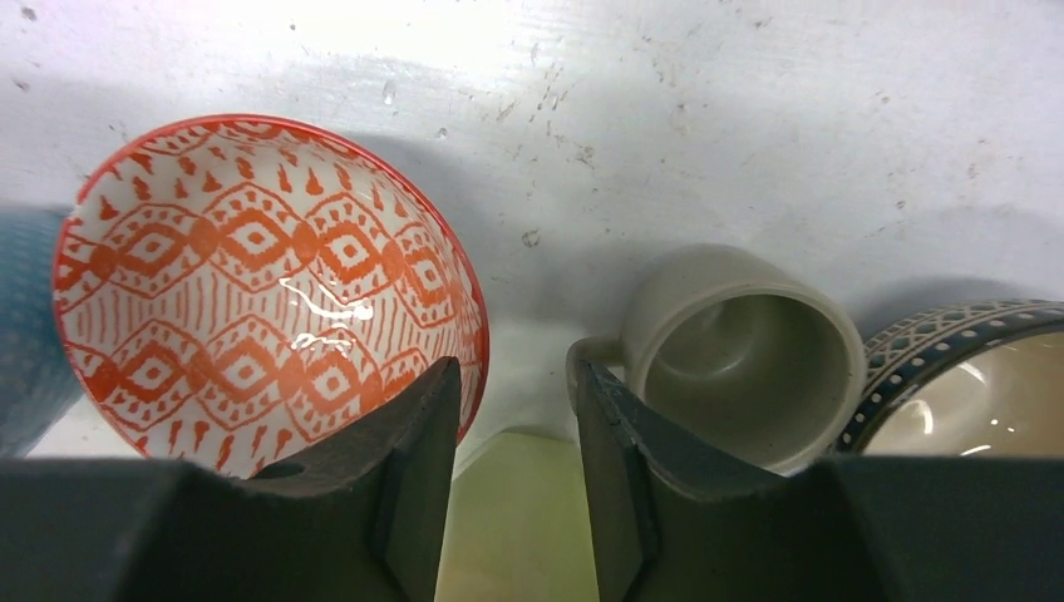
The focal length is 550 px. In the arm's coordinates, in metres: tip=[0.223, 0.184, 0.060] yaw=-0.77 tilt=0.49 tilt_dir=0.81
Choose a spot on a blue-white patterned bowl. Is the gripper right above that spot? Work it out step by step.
Blue-white patterned bowl: pixel (38, 383)
Going straight down, the gripper lands at: (520, 293)
Error right in the picture ≈ -0.127 m
Error up in the picture ≈ -0.001 m
Picture right, in the arm's axes = (cos(yaw), sin(yaw)) = (cos(-0.77), sin(-0.77)) = (0.718, -0.696)
Picture up, in the arm's axes = (-sin(yaw), cos(yaw)) = (0.696, 0.718)
Move = error right × picture right + error up × picture up = -0.127 × (0.718, -0.696) + (-0.001) × (0.696, 0.718) = (-0.092, 0.088) m
Target = tip + move = (0.223, 0.184) + (-0.092, 0.088) = (0.131, 0.272) m
Length of the move = √((-0.092)² + 0.088²) = 0.127 m
Lined up (within 0.02 m)? 0.127 ≥ 0.02, so no
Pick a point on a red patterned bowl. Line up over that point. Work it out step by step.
Red patterned bowl: pixel (267, 289)
Going straight down, the gripper lands at: (520, 293)
Error right in the picture ≈ -0.079 m
Error up in the picture ≈ 0.013 m
Picture right, in the arm's axes = (cos(yaw), sin(yaw)) = (cos(-0.77), sin(-0.77)) = (0.718, -0.696)
Picture up, in the arm's axes = (-sin(yaw), cos(yaw)) = (0.696, 0.718)
Move = error right × picture right + error up × picture up = -0.079 × (0.718, -0.696) + 0.013 × (0.696, 0.718) = (-0.048, 0.064) m
Target = tip + move = (0.223, 0.184) + (-0.048, 0.064) = (0.175, 0.248) m
Length of the move = √((-0.048)² + 0.064²) = 0.080 m
Lined up already (within 0.02 m)? 0.080 ≥ 0.02, so no
